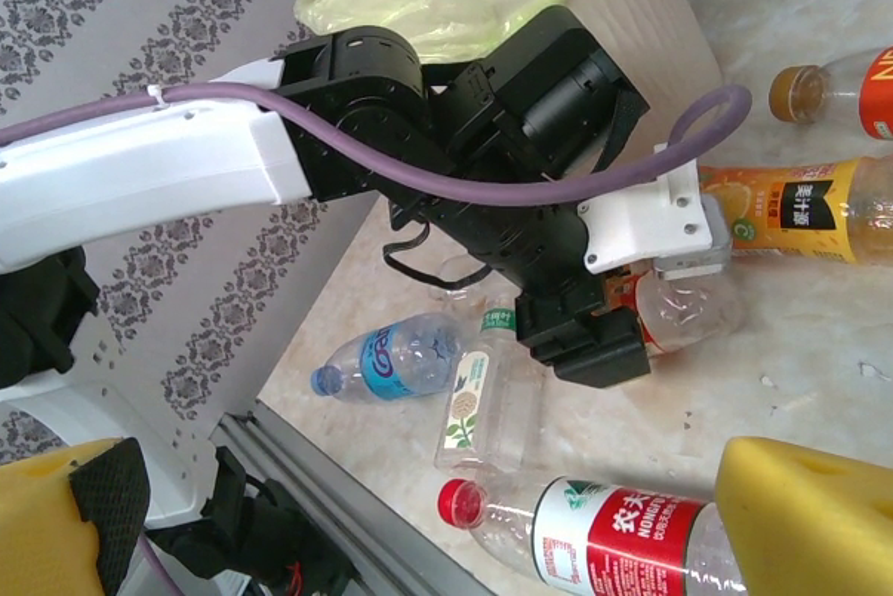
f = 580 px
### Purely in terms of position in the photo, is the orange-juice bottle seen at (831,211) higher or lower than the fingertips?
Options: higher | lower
higher

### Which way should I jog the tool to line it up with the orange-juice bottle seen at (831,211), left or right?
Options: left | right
right

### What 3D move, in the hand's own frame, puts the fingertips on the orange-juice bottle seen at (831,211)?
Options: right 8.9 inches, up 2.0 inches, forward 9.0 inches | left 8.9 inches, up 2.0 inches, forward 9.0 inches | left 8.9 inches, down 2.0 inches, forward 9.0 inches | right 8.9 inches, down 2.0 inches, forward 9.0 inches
right 8.9 inches, down 2.0 inches, forward 9.0 inches

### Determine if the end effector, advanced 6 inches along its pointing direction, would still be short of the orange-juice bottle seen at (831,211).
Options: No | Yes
Yes

